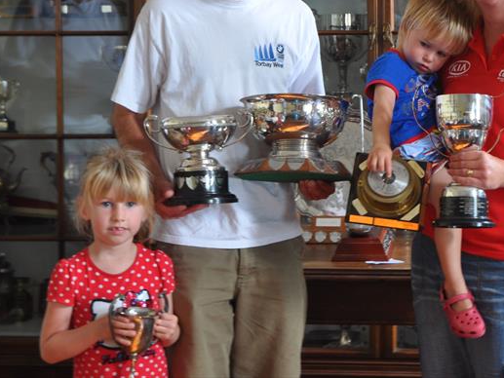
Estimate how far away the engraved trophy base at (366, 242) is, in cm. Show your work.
Edges: (337, 243), (391, 243)
Physical size ~ 14.6 cm
Size in the image = 391 - 337 = 54 px
Focal length ~ 950 px
Depth = focal length * physical size / size in the image = 950 * 14.6 / 54 = 256.9 cm
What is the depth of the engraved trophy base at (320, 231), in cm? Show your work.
Edges: (302, 228), (346, 229)
Physical size ~ 13.4 cm
Size in the image = sqrt((346 - 302)**2 + (229 - 228)**2) = 44 px
Depth = focal length * physical size / size in the image = 950 * 13.4 / 44 = 289.3 cm
